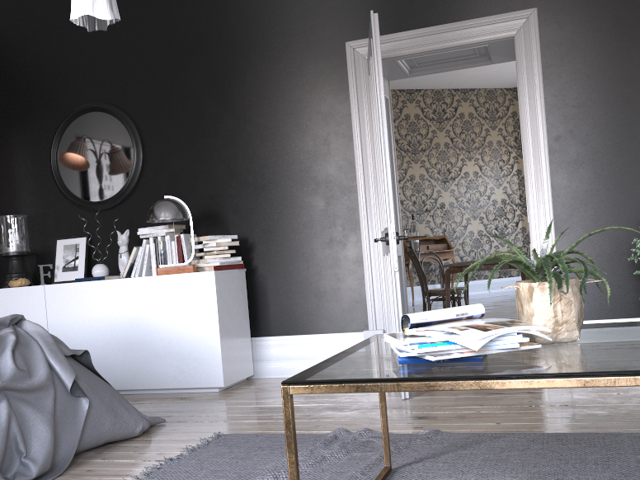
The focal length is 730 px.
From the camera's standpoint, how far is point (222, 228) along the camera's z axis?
5.94 metres

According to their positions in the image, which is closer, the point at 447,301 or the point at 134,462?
the point at 134,462

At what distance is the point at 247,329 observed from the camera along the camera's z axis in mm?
5691

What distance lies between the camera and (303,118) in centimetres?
573

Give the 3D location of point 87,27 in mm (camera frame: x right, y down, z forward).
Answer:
(-917, -837, 2915)

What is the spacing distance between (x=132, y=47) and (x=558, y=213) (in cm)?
370

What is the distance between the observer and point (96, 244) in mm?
6297

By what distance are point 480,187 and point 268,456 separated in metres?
11.1

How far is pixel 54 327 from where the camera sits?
5.65 m

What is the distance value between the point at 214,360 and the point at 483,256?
9.31 meters

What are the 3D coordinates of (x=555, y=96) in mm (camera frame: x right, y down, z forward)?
(1643, -1002, 5174)

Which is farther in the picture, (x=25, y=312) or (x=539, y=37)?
(x=25, y=312)

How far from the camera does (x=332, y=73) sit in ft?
18.6

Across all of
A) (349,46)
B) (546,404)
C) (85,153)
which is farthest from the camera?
(85,153)

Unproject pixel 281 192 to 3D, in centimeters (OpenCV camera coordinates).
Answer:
(-30, -37, 579)

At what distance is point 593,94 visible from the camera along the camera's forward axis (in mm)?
5097

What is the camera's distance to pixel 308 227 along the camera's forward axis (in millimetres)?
5713

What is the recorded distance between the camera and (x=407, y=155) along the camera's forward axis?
13.3 metres

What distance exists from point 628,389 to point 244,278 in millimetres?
2879

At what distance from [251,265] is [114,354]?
4.14ft

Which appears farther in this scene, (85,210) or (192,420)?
(85,210)

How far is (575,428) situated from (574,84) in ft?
8.74

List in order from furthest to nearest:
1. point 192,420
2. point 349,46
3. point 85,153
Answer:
point 85,153 > point 349,46 > point 192,420
